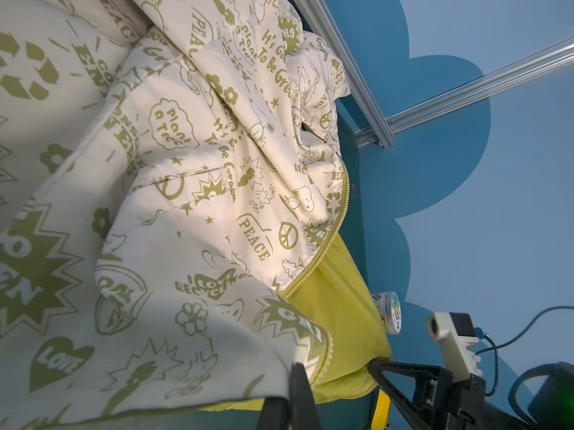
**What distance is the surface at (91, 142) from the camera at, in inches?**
5.4 in

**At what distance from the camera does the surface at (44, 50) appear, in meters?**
0.142 m

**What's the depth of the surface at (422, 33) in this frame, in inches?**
19.6 in

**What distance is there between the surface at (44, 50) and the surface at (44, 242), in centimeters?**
10.2 cm

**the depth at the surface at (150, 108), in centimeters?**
17.3 cm

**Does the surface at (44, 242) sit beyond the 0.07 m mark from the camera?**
Yes

